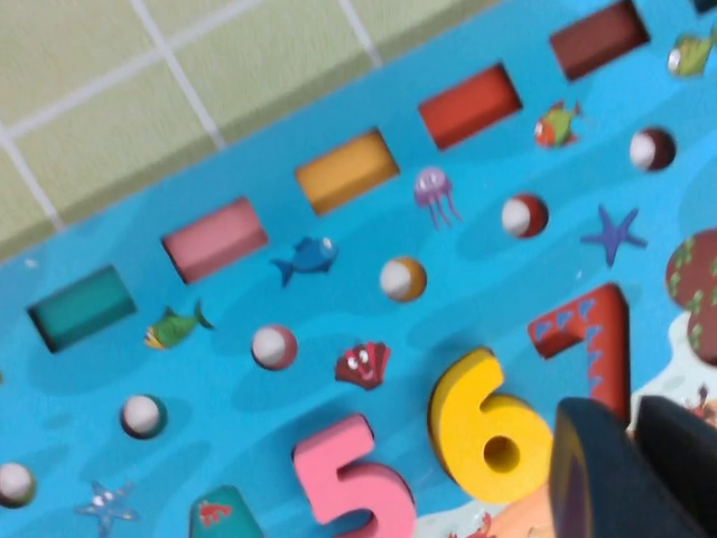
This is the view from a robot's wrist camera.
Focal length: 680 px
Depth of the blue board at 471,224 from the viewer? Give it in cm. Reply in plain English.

The camera is 18.4 centimetres from the blue board at 471,224.

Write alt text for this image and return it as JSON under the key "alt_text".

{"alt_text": "Close-up of a blue children's number puzzle board decorated with sea creatures, with a gripper reaching in from the lower right."}

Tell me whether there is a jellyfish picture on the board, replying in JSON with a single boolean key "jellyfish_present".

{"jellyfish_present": true}

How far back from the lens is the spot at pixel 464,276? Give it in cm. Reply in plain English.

I'd estimate 18.5 centimetres.

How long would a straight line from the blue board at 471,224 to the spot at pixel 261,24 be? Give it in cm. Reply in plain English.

It's about 7.9 centimetres.

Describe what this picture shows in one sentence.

A blue sea-themed puzzle board with colourful number pieces, rectangular slots and white-tipped pegs in round holes lies on a pale tiled surface, with dark gripper fingers at the lower right.

